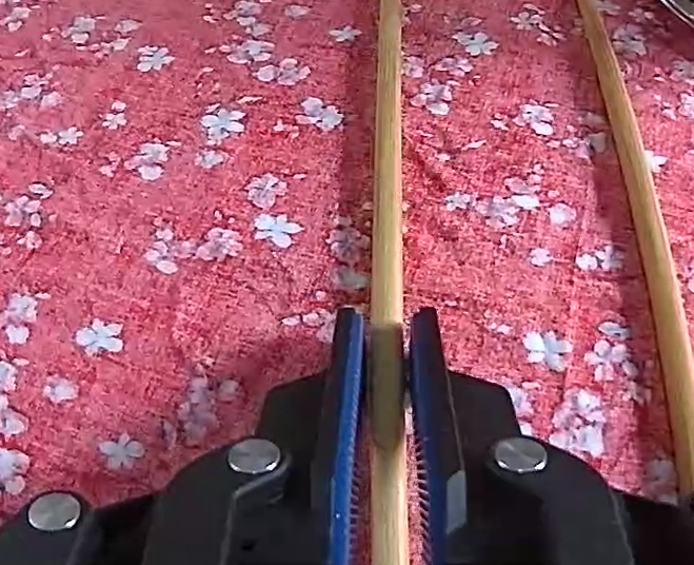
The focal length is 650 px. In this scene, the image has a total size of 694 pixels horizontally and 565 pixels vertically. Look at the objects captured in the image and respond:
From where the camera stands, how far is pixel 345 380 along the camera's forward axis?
3.96 inches

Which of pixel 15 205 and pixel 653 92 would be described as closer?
pixel 15 205

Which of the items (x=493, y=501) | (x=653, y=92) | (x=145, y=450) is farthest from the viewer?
(x=653, y=92)

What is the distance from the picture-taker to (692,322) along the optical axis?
5.30 inches

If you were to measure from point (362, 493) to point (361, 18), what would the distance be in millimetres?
136

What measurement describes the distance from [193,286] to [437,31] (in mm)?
106

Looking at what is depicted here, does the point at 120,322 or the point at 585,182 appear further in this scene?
the point at 585,182

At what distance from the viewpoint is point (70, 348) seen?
0.131m

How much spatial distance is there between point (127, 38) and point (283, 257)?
0.306 ft

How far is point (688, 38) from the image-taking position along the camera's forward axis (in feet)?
0.608

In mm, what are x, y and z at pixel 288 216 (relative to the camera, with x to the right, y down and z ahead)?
(-14, -15, 149)

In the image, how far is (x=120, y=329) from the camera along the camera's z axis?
13.4cm

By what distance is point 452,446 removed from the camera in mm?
84

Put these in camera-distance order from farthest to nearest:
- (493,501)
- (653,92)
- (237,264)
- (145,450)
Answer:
(653,92) → (237,264) → (145,450) → (493,501)

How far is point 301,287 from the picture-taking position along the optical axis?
0.140m

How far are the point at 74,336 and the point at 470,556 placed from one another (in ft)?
0.317

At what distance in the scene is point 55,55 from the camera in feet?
0.578

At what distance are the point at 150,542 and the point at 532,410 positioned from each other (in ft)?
0.274

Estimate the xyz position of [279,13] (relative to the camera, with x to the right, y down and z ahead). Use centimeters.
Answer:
(-2.1, -8.1, 18.5)

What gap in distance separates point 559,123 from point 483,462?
0.370 ft

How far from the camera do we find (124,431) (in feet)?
0.403

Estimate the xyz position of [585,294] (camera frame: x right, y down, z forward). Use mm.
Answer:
(53, 4, 139)
